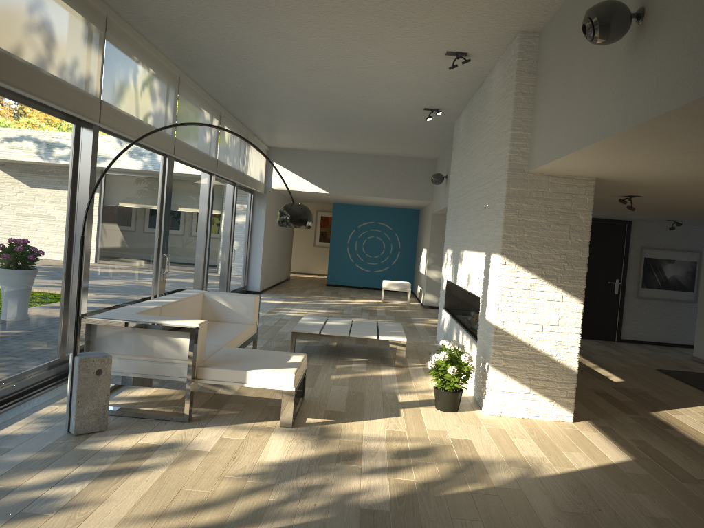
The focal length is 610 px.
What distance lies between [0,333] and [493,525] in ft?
11.1

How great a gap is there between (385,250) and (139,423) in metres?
12.3

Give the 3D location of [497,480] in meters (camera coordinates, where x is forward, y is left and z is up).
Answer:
(3.51, -0.84, -1.29)

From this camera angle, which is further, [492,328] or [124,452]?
[492,328]

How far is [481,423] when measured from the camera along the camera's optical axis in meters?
4.64

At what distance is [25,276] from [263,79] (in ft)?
11.9

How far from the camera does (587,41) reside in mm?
3618

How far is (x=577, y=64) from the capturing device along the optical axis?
376 cm

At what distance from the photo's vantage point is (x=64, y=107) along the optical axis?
14.5 ft

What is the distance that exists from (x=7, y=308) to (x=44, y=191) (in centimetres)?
91

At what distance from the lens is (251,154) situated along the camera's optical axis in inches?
434

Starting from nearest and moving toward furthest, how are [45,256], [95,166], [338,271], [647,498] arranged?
[647,498] → [45,256] → [95,166] → [338,271]

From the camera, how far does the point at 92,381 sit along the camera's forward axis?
12.2ft

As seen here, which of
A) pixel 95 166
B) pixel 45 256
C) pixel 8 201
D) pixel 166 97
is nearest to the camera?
pixel 8 201

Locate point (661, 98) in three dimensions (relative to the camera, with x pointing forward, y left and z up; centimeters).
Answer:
(260, -132, 67)

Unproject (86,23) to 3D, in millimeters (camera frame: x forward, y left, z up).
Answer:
(4663, 2027, 1778)

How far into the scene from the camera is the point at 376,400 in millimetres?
5051

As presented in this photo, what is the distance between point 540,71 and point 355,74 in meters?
2.34

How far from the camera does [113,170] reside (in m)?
5.51

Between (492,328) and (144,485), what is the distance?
9.42 feet

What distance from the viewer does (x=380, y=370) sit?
20.4ft

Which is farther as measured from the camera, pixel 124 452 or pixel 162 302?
pixel 162 302

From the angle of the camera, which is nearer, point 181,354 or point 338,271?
point 181,354
